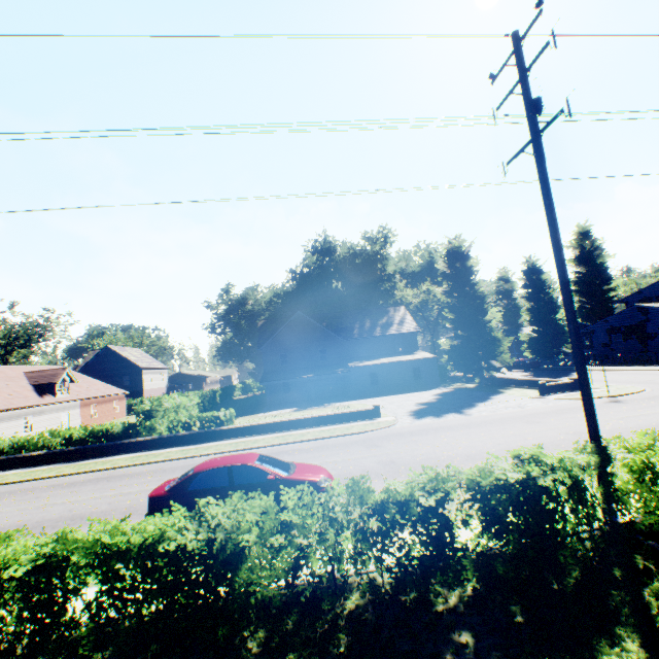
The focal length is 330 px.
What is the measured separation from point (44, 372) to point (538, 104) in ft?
151

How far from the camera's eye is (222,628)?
487 cm

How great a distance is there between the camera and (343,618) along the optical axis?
5.17 metres

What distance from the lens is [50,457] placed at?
19.7 m

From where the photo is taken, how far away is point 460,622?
4832mm

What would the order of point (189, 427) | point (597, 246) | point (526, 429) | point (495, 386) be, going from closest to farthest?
point (526, 429), point (189, 427), point (495, 386), point (597, 246)

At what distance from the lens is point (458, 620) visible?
487cm

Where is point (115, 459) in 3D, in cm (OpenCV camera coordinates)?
(-1197, 729, 1845)

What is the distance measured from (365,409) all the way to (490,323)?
19963 mm

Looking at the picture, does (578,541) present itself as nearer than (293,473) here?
Yes

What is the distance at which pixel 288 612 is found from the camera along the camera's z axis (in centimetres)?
537

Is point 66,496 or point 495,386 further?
point 495,386

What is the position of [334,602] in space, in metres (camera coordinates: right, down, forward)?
(0.07, 4.35, 5.25)

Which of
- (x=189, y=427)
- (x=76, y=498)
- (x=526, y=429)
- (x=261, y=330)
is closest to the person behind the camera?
(x=76, y=498)

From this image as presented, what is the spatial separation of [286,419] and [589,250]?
70113 millimetres

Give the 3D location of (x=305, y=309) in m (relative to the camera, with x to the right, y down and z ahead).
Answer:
(-4.18, -3.47, 56.88)

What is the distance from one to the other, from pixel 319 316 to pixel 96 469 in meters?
33.4

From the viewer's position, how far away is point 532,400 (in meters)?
21.8

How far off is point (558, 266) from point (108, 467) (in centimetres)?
2083

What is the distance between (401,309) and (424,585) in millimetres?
44488

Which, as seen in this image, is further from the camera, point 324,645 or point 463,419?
point 463,419

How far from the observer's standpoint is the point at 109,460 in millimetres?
18375

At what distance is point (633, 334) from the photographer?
38750 millimetres
